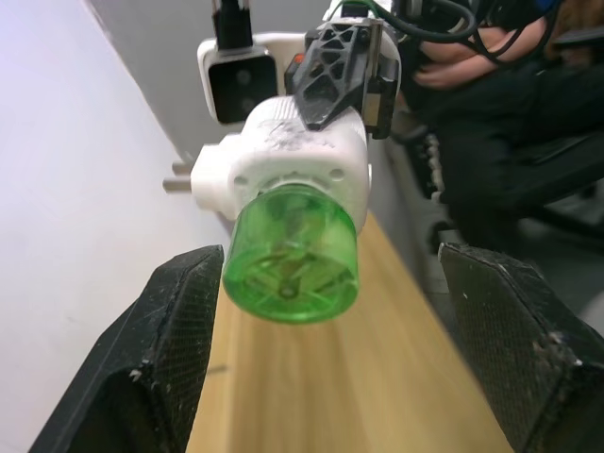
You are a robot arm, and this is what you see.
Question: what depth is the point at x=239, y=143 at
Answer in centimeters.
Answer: ~12.6 cm

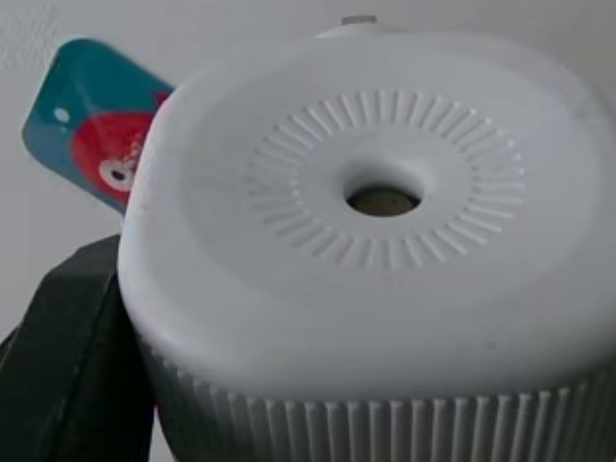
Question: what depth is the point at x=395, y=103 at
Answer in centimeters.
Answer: ~9.0 cm

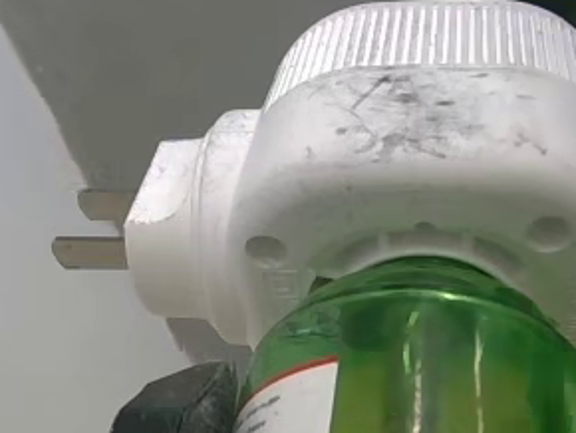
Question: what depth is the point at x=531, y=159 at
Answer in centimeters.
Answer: ~8.6 cm

